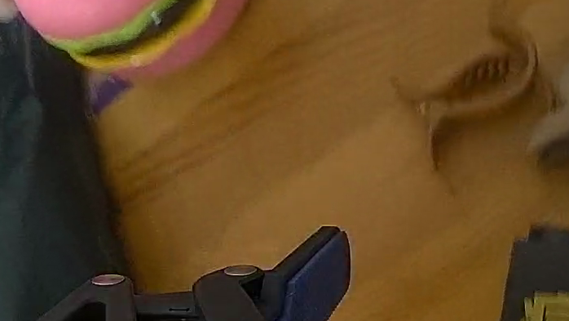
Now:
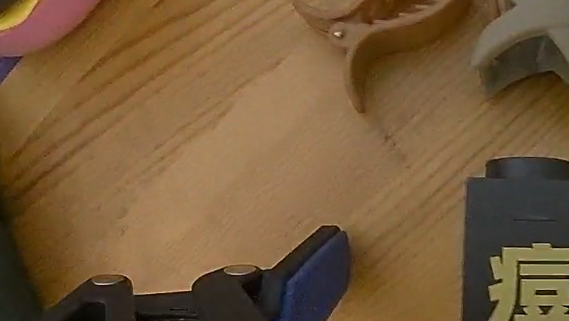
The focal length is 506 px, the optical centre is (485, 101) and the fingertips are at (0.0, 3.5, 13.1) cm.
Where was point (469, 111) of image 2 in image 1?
[522, 184]
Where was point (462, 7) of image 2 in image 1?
[526, 96]
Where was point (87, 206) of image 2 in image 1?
[190, 218]
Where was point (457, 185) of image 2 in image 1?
[504, 235]
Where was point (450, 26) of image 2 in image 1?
[514, 109]
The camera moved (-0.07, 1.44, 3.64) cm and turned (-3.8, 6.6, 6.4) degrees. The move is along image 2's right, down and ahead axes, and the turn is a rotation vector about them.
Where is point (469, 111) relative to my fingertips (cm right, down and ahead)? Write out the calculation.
Same point in image 1: (522, 184)
Lens distortion: small
With the camera's turn undone = (522, 184) rotated by (3.8, -6.6, -6.4) degrees = (471, 148)
Disparity in y = 148 - 111 = 37 px
Pixels from centre = 148 - 101 = 47 px
Depth = (focal length * move down - pixels from centre * move ahead) / disparity = (506 * 1.44 - 47 * 3.64) / 37 = (728.64 - 171.08) / 37 = 557.56 / 37 = 15.1 cm
Right of the camera = (x - centre x) * depth / focal length = (469 - 485) * 15.1 / 506 = -0.5 cm
Down from the camera = (y - centre y) * depth / focal length = (111 - 101) * 15.1 / 506 = 0.3 cm
From the fingertips = (right, down, depth) - fingertips = (-0.5, 0.3, 15.1) - (0.0, 3.5, 13.1) = (-0.5, -3.2, 2.0) cm
Between the fingers? no
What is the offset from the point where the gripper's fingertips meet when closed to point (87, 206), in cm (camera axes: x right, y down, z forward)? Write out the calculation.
Same point in image 1: (190, 218)
Lens distortion: too large to triangulate
Depth by eye ~ 13.9 cm
Right of the camera ~ -14.5 cm
Down from the camera ~ 3.8 cm
From the fingertips = (right, down, depth) - fingertips = (-14.5, 3.8, 13.9) - (0.0, 3.5, 13.1) = (-14.5, 0.3, 0.8) cm
Between the fingers? no
